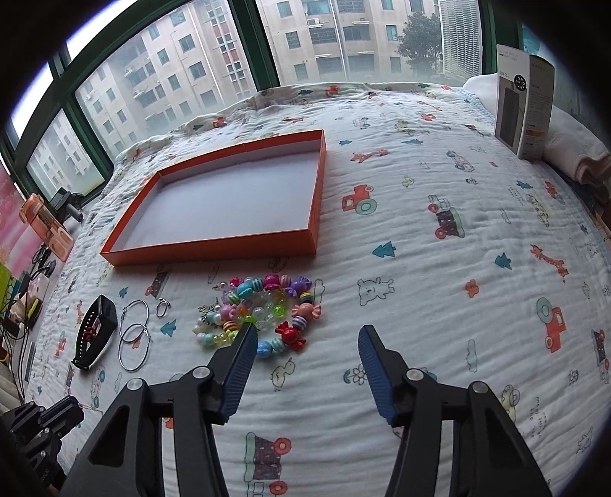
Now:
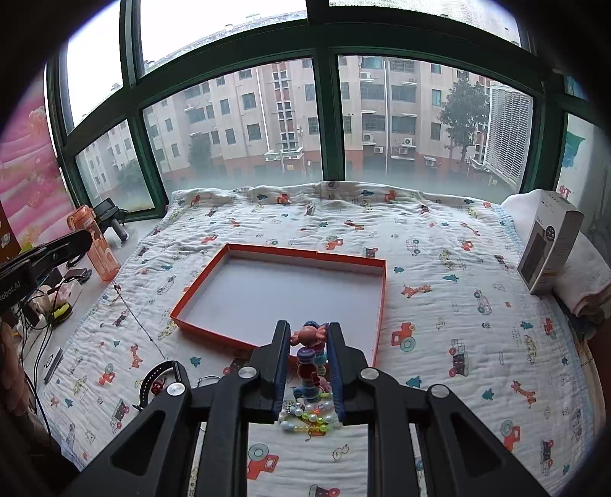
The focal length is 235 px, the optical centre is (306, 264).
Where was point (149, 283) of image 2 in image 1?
[95, 241]
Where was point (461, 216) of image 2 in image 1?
[417, 98]
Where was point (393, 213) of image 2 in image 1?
[337, 104]
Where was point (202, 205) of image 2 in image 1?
[144, 155]
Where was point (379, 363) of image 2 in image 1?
[327, 233]
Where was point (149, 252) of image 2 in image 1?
[97, 216]
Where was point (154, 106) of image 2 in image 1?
[83, 84]
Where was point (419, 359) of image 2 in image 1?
[387, 221]
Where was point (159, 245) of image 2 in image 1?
[105, 206]
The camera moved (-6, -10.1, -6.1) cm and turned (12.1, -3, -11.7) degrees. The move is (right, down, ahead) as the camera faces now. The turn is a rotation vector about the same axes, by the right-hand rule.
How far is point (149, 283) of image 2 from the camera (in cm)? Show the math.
Match in image 1: (95, 241)
Lens distortion: too large to triangulate
Estimated depth ~ 42.4 cm
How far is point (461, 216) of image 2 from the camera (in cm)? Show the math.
Match in image 1: (417, 98)
Lens distortion: too large to triangulate
Estimated depth ~ 47.8 cm
